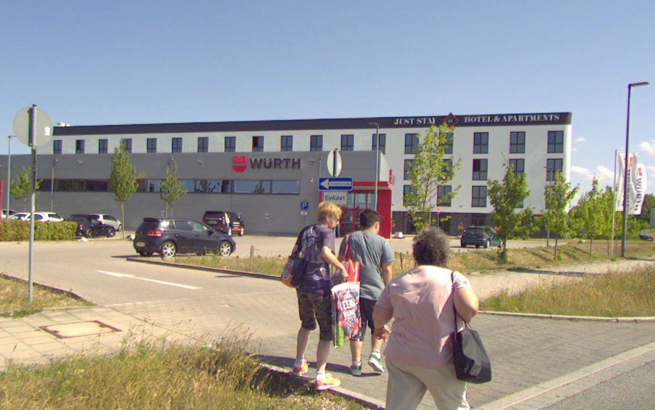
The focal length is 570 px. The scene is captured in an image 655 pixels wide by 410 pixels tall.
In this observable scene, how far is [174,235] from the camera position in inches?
788

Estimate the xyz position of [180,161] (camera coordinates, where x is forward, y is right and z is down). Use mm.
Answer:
(48276, -12768, -3662)

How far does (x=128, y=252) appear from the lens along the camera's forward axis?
22237 millimetres

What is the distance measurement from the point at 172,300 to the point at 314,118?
68942 mm

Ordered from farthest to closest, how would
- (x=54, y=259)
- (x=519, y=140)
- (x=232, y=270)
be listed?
(x=519, y=140)
(x=54, y=259)
(x=232, y=270)

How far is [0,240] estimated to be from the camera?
84.3 ft

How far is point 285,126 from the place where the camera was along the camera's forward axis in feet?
254

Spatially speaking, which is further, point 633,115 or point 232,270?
point 633,115

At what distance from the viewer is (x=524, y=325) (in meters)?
8.93

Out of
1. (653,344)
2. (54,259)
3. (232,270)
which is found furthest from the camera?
(54,259)

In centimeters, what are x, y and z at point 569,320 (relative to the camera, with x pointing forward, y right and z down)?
(945, 369, 173)

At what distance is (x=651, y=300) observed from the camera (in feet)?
38.7

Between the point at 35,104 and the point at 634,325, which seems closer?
the point at 35,104

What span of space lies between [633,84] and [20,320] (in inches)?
1028

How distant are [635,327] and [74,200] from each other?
49574 mm

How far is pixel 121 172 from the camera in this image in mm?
33157

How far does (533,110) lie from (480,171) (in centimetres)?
885

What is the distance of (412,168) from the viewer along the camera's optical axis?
75.1 feet

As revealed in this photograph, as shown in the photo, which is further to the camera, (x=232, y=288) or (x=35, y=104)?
(x=232, y=288)

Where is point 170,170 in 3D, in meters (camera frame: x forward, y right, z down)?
(48.52, -13.84, -2.97)

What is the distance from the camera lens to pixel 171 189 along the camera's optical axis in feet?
146

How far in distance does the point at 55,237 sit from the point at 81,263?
48.1 ft

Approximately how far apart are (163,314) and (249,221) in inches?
1550
